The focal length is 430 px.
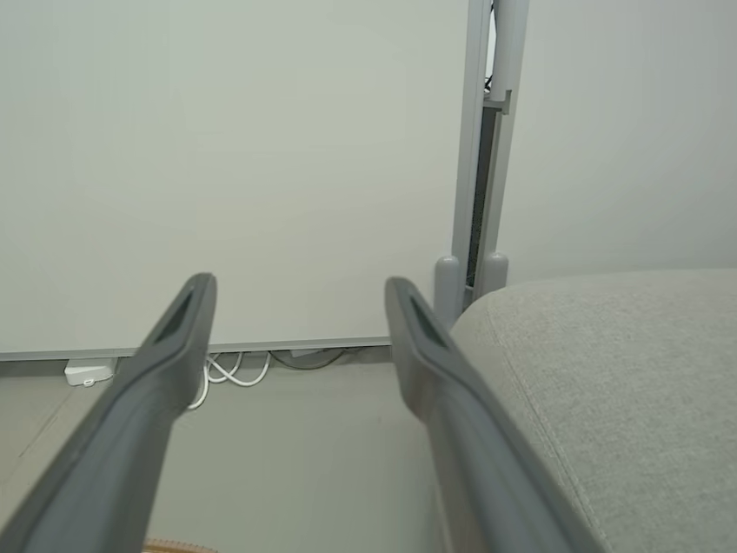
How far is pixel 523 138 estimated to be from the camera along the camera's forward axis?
26.43 inches

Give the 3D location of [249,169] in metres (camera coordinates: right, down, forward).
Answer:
(-0.186, -0.168, 0.647)

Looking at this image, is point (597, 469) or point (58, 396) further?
point (58, 396)

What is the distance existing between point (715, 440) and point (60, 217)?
32.97 inches

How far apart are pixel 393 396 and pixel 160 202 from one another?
0.534m

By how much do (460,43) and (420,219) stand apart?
0.851 feet

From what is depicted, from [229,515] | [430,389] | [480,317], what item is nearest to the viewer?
[430,389]

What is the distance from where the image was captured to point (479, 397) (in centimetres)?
7.5

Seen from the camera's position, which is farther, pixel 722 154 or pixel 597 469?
pixel 722 154

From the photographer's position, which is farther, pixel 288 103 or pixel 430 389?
pixel 288 103

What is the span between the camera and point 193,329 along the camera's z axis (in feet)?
0.273

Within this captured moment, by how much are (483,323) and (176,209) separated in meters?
0.508

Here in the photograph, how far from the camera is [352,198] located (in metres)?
0.688

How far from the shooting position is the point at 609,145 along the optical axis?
2.255 ft

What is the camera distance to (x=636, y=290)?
42.9 centimetres

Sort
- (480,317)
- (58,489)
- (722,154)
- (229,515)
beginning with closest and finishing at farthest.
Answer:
(58,489) → (480,317) → (229,515) → (722,154)

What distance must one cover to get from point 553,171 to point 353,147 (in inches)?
12.30

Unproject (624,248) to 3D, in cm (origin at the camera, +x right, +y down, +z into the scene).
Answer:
(42.6, -4.8, 77.8)

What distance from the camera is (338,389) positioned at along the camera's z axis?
818 mm

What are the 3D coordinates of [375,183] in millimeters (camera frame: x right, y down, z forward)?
(9, -147, 680)

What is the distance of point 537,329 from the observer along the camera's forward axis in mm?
391

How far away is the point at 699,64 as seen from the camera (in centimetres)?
63.7

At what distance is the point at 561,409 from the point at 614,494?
6.6cm
